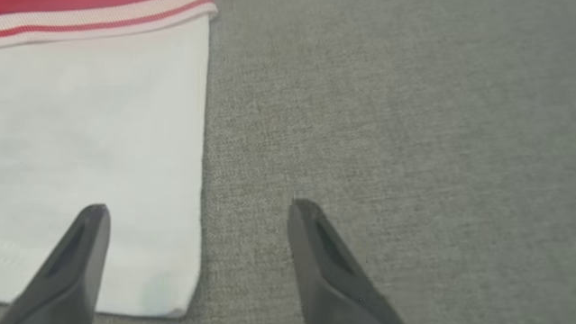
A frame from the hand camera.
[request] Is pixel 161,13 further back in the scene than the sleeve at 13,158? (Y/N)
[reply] Y
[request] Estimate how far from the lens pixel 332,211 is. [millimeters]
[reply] 127 millimeters
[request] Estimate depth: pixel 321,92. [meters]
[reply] 0.152 meters
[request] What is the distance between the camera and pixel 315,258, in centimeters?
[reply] 8.9 centimeters
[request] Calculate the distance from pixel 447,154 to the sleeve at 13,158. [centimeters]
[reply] 12.9 centimeters
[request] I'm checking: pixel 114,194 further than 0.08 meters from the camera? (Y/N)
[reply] Y
